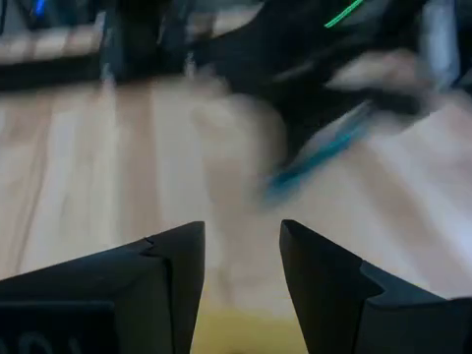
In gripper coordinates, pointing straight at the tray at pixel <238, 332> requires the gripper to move down.
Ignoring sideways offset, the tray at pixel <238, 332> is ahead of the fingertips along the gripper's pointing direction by 6.4 centimeters.
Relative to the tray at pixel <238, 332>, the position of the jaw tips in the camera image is higher.
